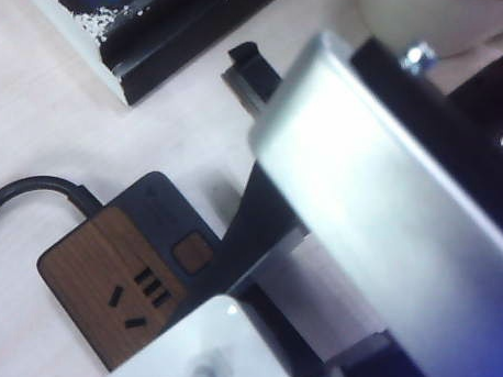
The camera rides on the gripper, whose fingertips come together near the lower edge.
estimated depth of the charger seen at 201,376 = 140 millimeters
fingers-to-charger seen at 201,376 vertical offset, tool frame = down by 38 millimeters
L/R of the charger seen at 201,376 w.r.t. gripper = right
